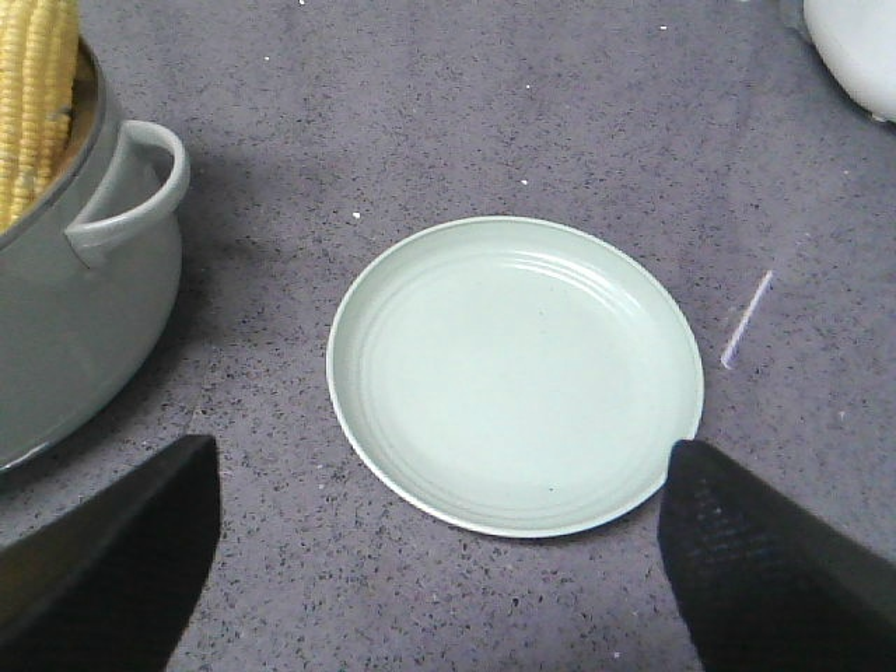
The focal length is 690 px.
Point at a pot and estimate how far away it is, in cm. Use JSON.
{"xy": [91, 258], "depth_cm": 29.7}
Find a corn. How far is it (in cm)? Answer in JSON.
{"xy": [38, 28], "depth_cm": 29.5}
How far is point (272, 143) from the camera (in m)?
0.50
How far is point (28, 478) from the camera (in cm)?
34.7
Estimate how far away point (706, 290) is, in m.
0.43
